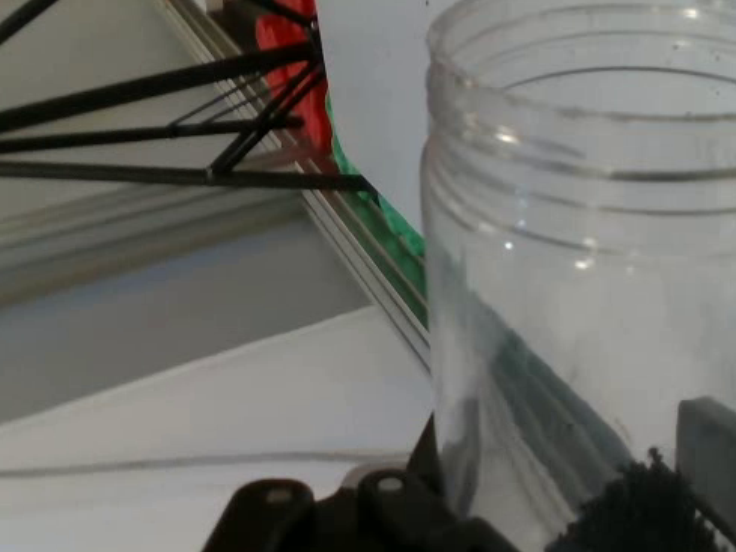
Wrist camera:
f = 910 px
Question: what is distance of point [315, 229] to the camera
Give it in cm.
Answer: Roughly 116.0 centimetres from the viewpoint.

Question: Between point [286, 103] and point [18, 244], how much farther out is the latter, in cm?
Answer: It's 16.1 centimetres farther away.

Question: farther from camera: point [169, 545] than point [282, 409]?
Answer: No

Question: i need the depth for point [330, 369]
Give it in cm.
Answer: That's 91.1 centimetres.

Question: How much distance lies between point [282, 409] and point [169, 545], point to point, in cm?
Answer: It comes to 16.9 centimetres.

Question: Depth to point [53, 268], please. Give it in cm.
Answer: That's 111.4 centimetres.

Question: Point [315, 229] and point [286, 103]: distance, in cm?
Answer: It's about 25.4 centimetres.

